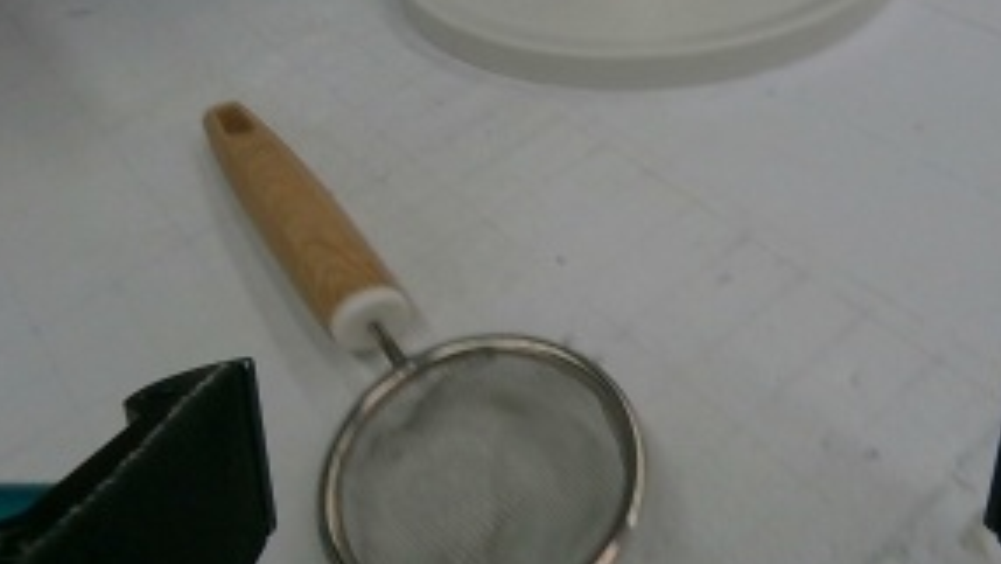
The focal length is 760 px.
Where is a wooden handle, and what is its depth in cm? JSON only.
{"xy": [341, 278], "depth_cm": 18.6}
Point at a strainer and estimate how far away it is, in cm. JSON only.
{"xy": [481, 488], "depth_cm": 17.0}
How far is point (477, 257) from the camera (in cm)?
21.3
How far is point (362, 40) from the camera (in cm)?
29.1
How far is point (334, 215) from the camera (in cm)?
20.4
